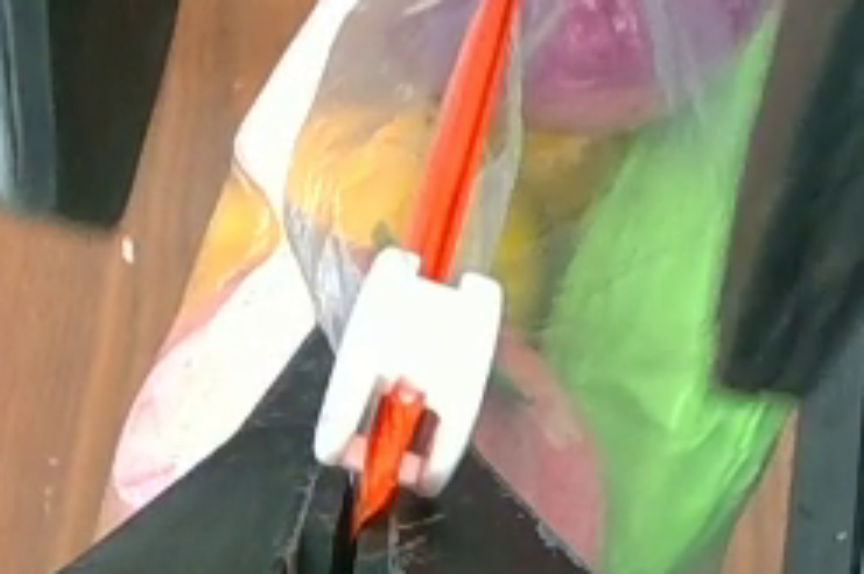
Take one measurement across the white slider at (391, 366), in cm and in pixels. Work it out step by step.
True size ≈ 1.1 cm
Endpoints: (341, 350), (484, 396)
Size in the image = sqrt((484 - 341)^2 + (396 - 350)^2) = 150 px
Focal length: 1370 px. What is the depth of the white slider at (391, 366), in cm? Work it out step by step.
Depth = focal length * true size / size in the image = 1370 * 1.1 / 150 = 10.0 cm
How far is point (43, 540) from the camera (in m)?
0.44
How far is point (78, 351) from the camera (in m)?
0.46
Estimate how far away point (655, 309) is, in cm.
21.7
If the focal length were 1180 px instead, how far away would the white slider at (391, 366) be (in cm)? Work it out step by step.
Depth = focal length * true size / size in the image = 1180 * 1.1 / 150 = 8.7 cm
